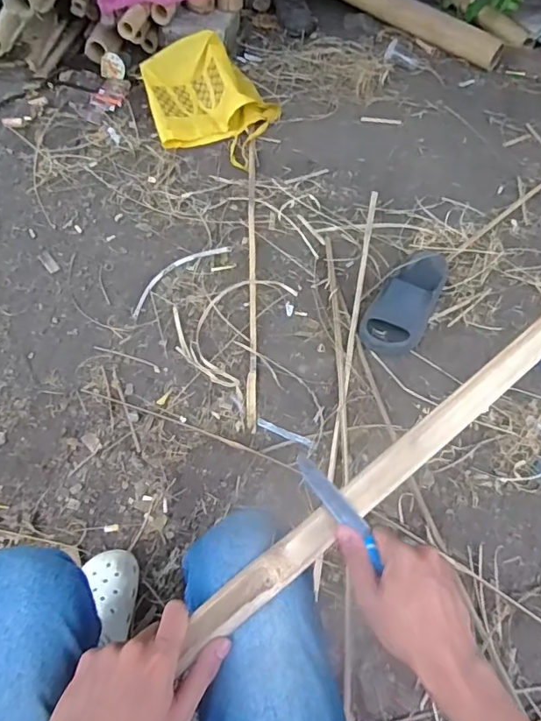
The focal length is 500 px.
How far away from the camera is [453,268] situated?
115.9 centimetres

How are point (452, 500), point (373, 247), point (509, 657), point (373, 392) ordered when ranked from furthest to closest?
point (373, 247), point (373, 392), point (452, 500), point (509, 657)

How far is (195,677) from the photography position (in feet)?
1.227

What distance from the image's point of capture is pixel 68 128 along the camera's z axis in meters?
1.408

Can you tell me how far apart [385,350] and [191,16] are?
1.199 meters

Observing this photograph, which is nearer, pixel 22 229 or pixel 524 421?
pixel 524 421

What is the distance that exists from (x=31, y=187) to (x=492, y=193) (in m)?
1.167

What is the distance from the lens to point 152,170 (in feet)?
4.291

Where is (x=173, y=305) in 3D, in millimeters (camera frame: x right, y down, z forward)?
(-216, -122, 1118)

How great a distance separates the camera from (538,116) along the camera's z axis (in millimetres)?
1413

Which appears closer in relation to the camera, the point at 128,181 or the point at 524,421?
the point at 524,421

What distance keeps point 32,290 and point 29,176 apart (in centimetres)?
37.5

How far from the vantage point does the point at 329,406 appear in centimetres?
99.8

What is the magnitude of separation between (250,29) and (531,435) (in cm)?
150.1

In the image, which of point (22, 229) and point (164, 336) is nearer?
point (164, 336)

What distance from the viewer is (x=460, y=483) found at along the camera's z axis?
0.942m

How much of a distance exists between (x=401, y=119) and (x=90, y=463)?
47.83 inches

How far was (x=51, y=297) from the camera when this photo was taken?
111.7 centimetres

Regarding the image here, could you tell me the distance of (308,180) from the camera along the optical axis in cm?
132.4

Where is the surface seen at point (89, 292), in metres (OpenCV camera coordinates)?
(-0.404, -0.153, 1.128)

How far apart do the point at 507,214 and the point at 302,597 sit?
1.111 meters

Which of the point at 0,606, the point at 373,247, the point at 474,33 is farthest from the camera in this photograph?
the point at 474,33

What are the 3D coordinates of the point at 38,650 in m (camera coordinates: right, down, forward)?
(-0.180, 0.225, 0.385)
